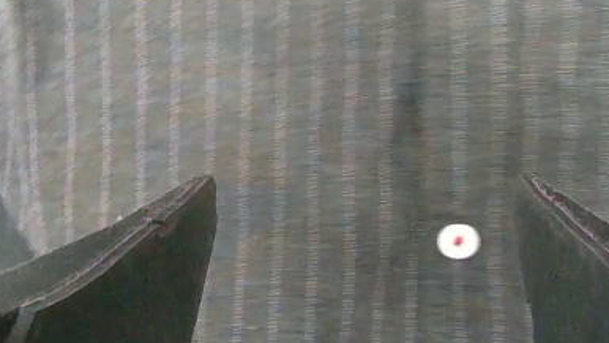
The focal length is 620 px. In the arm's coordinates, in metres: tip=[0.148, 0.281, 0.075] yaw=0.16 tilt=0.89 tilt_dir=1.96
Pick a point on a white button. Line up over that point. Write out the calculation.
White button: pixel (456, 239)
Spot straight below the gripper: (413, 167)
Gap right in the picture ~ 0.013 m
Gap up in the picture ~ -0.023 m
Picture right, in the arm's axes = (cos(yaw), sin(yaw)) = (cos(0.16), sin(0.16)) = (0.987, 0.159)
Picture up, in the arm's axes = (-sin(yaw), cos(yaw)) = (-0.159, 0.987)
Move = gap right * picture right + gap up * picture up = 0.013 * (0.987, 0.159) + (-0.023) * (-0.159, 0.987) = (0.016, -0.021) m
Goal = tip + move = (0.148, 0.281) + (0.016, -0.021) = (0.164, 0.260) m
Distance to move = sqrt(0.016**2 + (-0.021)**2) = 0.026 m
Lined up to begin with (within 0.02 m)? 0.026 >= 0.02, so no
